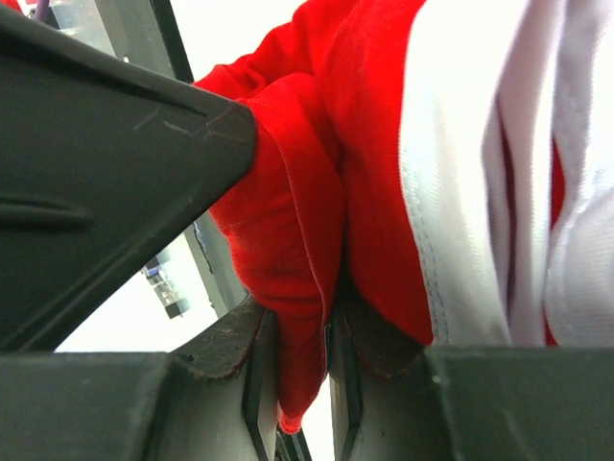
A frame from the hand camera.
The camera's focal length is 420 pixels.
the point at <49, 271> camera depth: 5.5cm.
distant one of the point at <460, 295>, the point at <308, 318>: The point at <308, 318>.
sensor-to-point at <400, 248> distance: 9.2cm.
